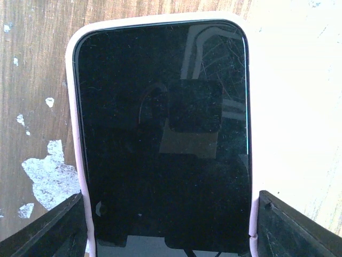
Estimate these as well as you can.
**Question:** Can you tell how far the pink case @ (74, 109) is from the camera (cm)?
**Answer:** 9.0 cm, roughly.

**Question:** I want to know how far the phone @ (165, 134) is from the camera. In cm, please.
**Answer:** Around 9.0 cm.

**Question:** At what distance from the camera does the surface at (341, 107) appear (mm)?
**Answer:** 89 mm.

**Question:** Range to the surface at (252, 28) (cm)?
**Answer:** Around 8.8 cm.

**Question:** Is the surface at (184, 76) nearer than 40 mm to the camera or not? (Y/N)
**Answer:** N

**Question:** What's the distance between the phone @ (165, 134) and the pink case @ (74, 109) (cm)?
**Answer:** My estimate is 4.1 cm.

